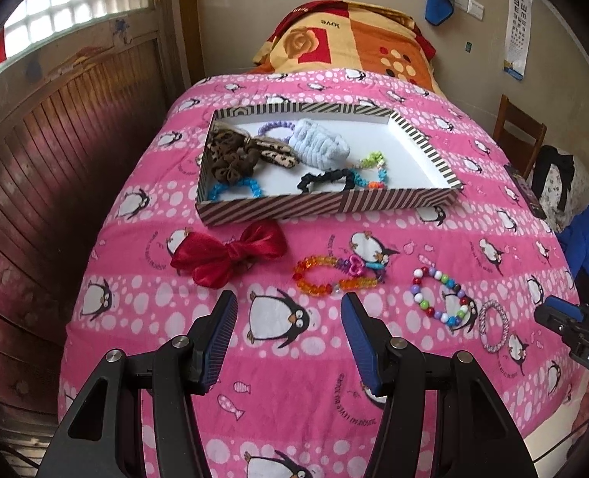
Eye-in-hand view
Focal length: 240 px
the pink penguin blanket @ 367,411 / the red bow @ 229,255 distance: 17.9 cm
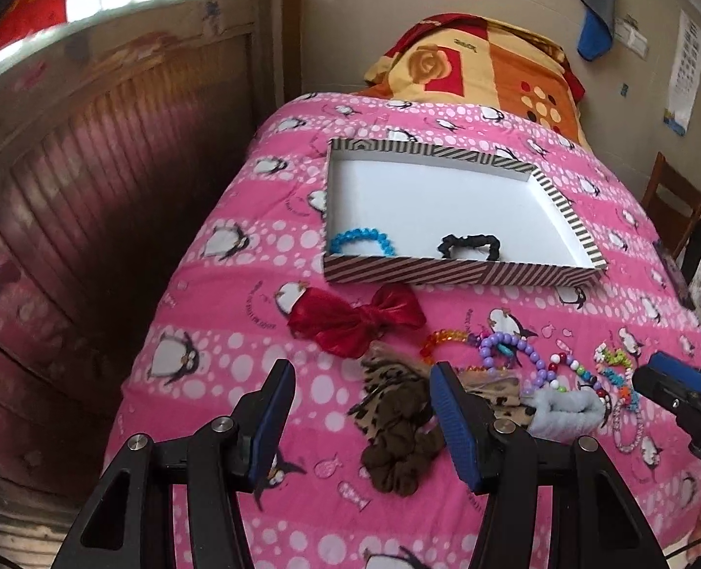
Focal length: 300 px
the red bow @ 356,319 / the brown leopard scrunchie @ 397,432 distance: 8.9 cm
